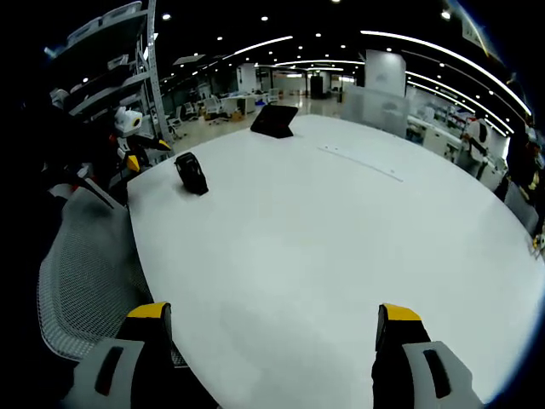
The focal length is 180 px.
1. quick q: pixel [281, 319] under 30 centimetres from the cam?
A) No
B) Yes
B
